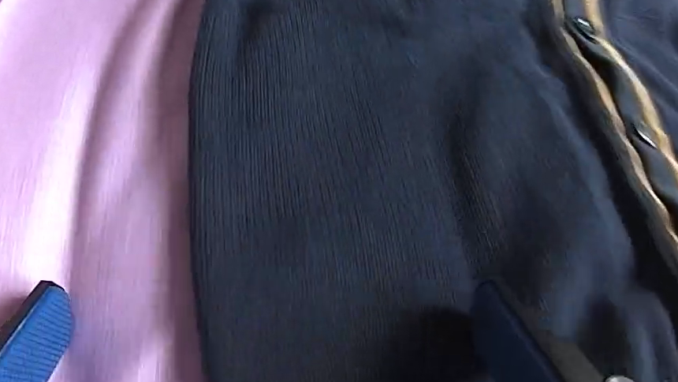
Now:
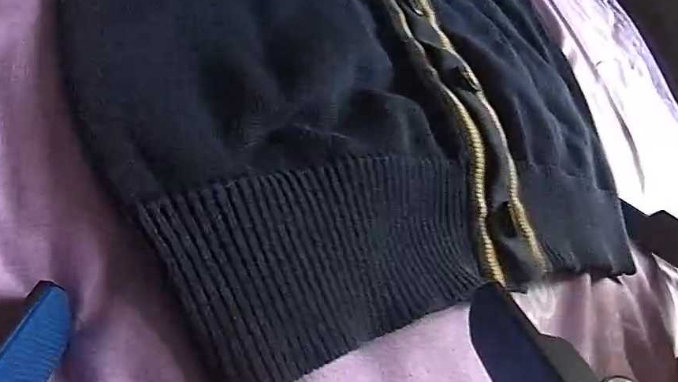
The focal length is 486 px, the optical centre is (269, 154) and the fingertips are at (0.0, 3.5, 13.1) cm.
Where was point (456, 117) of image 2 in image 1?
out of view
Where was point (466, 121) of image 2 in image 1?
out of view
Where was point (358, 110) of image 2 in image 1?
[593, 337]
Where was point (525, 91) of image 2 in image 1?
out of view
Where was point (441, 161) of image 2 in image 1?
out of view
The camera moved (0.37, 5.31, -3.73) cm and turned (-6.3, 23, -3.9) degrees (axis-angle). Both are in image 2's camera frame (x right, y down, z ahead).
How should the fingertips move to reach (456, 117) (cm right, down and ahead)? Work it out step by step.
In image 1: out of view, so can't triangulate
Depth by eye: about 17.4 cm
Right of the camera: about 7.1 cm
Down from the camera: about -1.4 cm
From the fingertips = (right, down, depth) - fingertips = (7.1, -1.4, 17.4) - (0.0, 3.5, 13.1) = (7.1, -4.9, 4.3) cm
Would closing now pinch that exact spot? no
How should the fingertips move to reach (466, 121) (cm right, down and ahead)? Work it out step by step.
In image 1: out of view, so can't triangulate
Depth by eye: about 17.6 cm
Right of the camera: about 7.6 cm
Down from the camera: about -1.3 cm
From the fingertips = (right, down, depth) - fingertips = (7.6, -1.3, 17.6) - (0.0, 3.5, 13.1) = (7.6, -4.8, 4.5) cm
Would closing now pinch that exact spot? no
